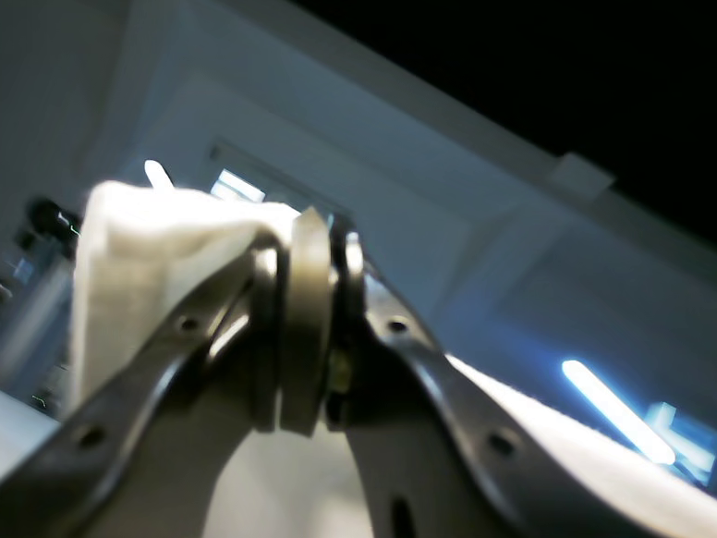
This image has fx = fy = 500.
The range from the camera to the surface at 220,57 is 2.91 metres.
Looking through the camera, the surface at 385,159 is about 3.03 metres away.
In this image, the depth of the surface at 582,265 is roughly 3.13 metres.
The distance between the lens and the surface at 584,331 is 3.15 metres.
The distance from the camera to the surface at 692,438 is 3.22 metres.
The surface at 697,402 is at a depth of 3.21 metres.
